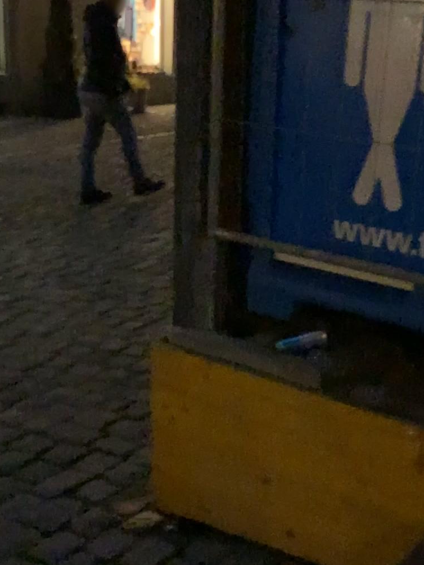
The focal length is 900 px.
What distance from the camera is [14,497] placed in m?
2.71

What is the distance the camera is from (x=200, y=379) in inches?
93.6

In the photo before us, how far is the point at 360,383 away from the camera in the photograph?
2.21 meters

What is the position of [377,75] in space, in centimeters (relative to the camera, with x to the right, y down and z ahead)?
(38, -47, 206)

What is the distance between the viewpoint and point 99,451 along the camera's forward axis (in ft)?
9.88

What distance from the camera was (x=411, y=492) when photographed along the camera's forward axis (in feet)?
6.67

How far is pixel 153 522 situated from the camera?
253cm

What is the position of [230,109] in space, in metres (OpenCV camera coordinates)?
(0.05, -0.47, 2.44)

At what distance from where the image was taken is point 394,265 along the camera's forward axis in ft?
6.99

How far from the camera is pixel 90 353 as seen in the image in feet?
12.9

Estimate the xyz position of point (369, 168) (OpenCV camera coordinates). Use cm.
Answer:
(37, -27, 212)

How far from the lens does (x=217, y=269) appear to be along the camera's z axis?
2535 mm
